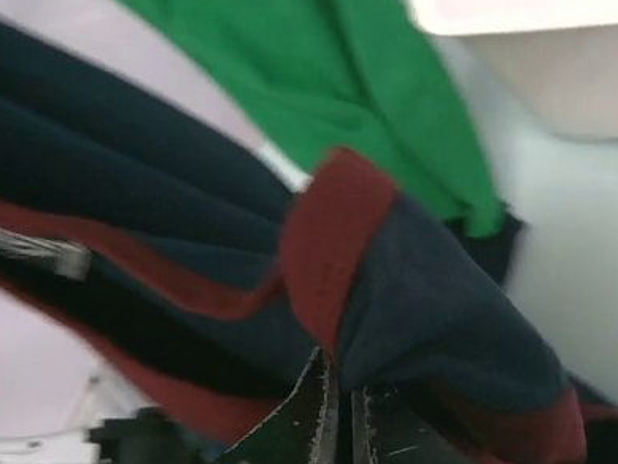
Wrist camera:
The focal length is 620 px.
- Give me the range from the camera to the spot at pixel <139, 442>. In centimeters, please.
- 45.5 cm.
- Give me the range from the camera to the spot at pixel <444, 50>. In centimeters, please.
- 62.4 cm, roughly.
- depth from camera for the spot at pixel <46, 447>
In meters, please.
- Roughly 0.445 m from the viewpoint.
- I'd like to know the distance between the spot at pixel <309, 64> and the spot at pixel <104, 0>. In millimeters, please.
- The distance is about 280 mm.
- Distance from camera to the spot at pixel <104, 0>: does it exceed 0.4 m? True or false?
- true
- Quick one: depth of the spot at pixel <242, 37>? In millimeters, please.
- Somewhere near 546 mm.
